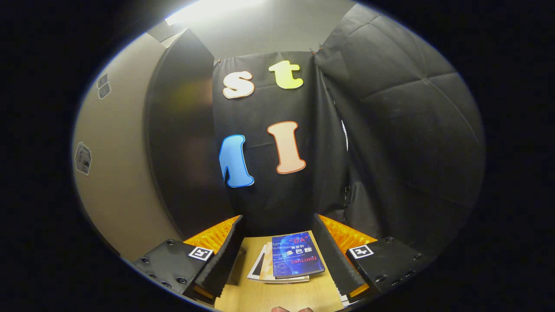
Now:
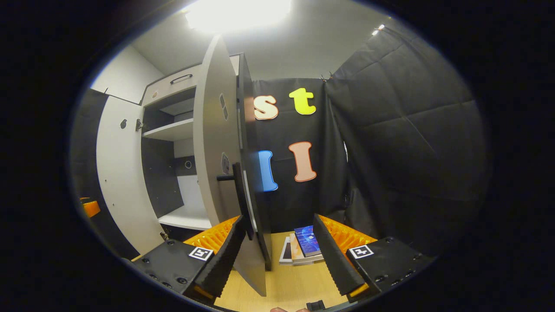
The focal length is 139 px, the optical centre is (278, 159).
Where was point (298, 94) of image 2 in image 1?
[280, 67]
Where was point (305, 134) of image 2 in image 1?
[290, 112]
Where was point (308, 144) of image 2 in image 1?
[292, 125]
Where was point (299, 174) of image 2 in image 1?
[282, 164]
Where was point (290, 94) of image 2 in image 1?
[270, 68]
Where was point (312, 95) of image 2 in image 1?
[298, 67]
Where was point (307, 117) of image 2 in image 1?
[292, 92]
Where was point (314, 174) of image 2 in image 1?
[302, 163]
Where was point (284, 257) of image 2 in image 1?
[254, 273]
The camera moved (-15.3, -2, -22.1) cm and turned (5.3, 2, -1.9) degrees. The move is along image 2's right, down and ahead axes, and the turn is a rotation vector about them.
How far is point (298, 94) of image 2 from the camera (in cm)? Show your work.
Match in image 1: (280, 67)
Lens distortion: too large to triangulate
Depth by eye ~ 101.9 cm
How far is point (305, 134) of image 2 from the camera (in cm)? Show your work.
Match in image 1: (290, 112)
Lens distortion: too large to triangulate
Depth by eye ~ 99.5 cm
